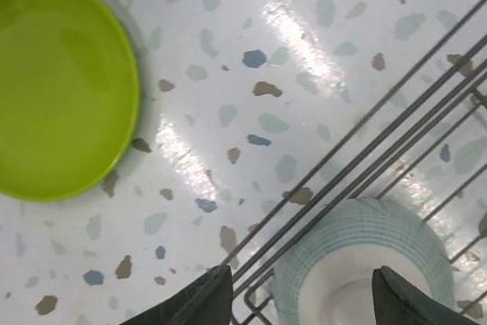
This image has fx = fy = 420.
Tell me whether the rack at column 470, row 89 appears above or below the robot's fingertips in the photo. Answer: Above
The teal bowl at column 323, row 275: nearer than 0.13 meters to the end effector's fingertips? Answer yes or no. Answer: Yes
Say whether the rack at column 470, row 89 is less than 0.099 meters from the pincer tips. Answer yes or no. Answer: No
